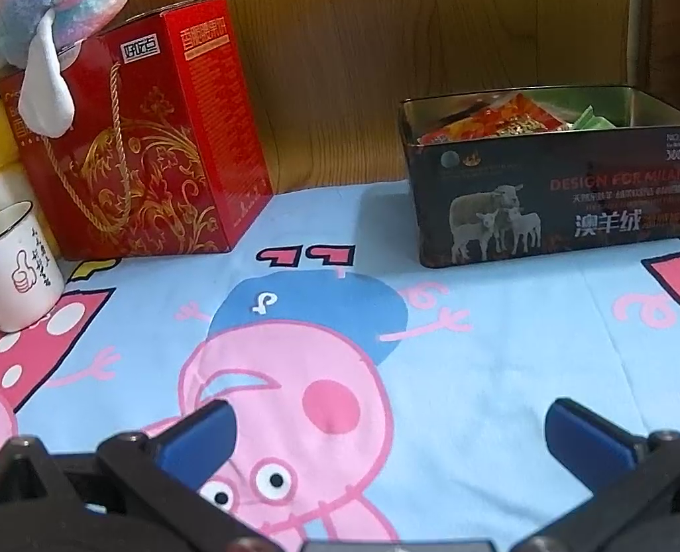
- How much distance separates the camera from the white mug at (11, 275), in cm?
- Roughly 33.9 centimeters.
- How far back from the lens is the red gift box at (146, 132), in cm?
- Roughly 34.2 centimeters.
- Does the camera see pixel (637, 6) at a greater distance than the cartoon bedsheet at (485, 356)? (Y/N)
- Y.
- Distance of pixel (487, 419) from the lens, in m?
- Roughly 0.210 meters.
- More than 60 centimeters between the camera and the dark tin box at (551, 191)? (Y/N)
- N.
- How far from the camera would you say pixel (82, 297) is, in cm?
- Roughly 38.0 centimeters.
